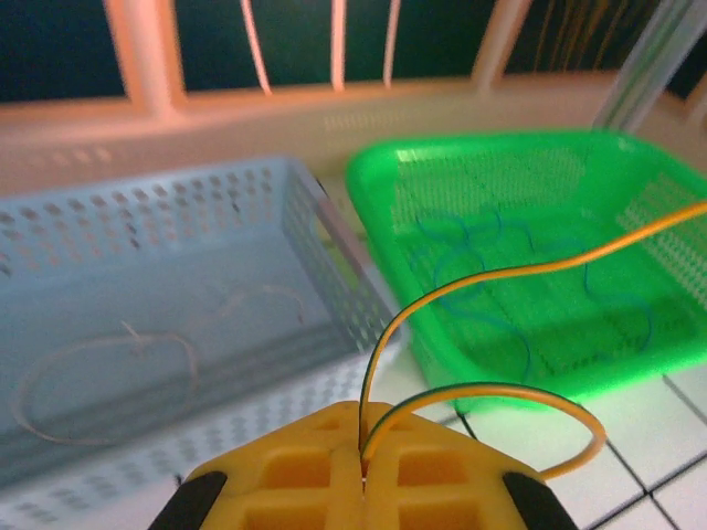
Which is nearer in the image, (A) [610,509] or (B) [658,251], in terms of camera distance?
(A) [610,509]

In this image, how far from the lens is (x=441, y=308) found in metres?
0.394

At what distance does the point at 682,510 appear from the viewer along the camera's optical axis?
30.8 cm

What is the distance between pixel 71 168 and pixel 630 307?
0.539m

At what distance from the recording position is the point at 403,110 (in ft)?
1.577

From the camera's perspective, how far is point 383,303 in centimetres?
28.8

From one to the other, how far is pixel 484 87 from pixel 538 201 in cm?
14.6

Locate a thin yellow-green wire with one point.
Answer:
(464,282)

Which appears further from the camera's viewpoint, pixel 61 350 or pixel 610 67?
pixel 610 67

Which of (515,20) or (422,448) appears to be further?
(515,20)

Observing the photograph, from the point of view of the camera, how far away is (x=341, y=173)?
511mm

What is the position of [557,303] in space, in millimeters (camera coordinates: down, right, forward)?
(35, 200, 422)

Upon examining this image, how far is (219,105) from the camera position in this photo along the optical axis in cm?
39.1

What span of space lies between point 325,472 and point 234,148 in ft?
1.319

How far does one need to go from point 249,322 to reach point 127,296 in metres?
0.102

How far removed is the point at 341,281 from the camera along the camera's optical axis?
34.0 centimetres

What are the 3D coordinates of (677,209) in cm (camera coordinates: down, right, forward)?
(-6.1, 34.3, 45.4)

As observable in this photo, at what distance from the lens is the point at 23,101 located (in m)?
0.326
